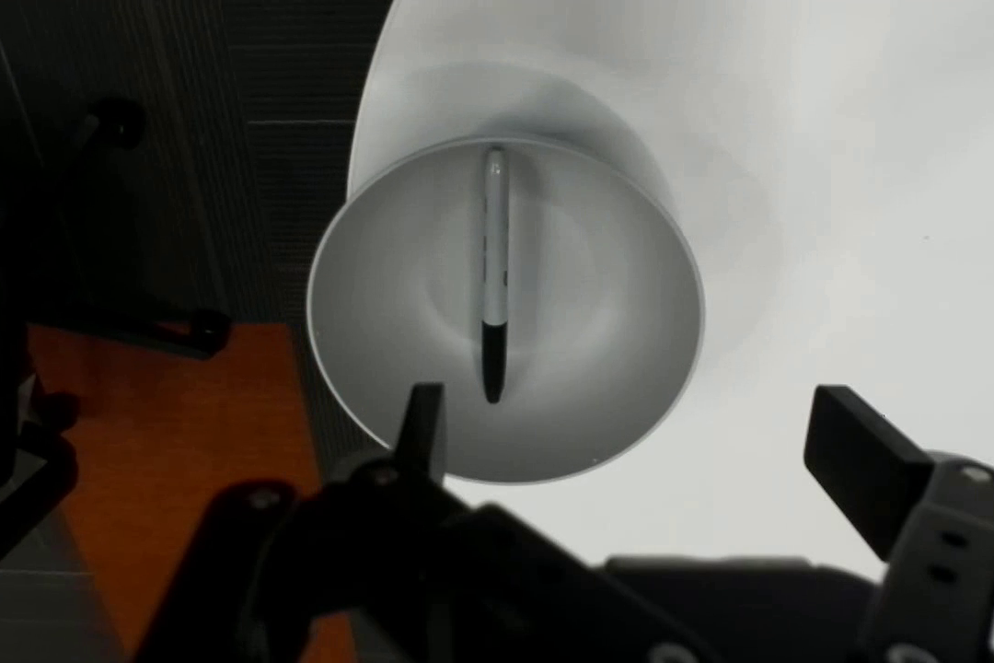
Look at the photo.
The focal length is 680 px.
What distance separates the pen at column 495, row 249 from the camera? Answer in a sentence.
Looking through the camera, the pen at column 495, row 249 is about 317 mm away.
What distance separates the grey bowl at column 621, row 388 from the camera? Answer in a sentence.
Looking through the camera, the grey bowl at column 621, row 388 is about 343 mm away.
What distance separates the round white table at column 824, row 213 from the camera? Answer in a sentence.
Looking through the camera, the round white table at column 824, row 213 is about 326 mm away.
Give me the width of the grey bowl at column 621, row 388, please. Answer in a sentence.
Edge to edge, the grey bowl at column 621, row 388 spans 172 mm.
